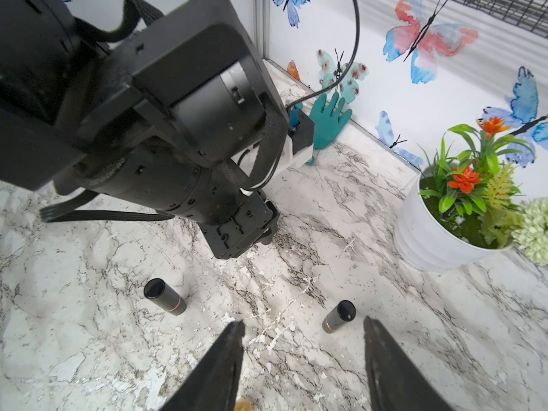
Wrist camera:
With respect to the gripper tips, the lateral displacement of the white flower pot located at <429, 247> is 16.7 cm right.
Along the gripper's pointing direction, the white flower pot located at <429, 247> lies ahead of the fingertips by 18.0 cm.
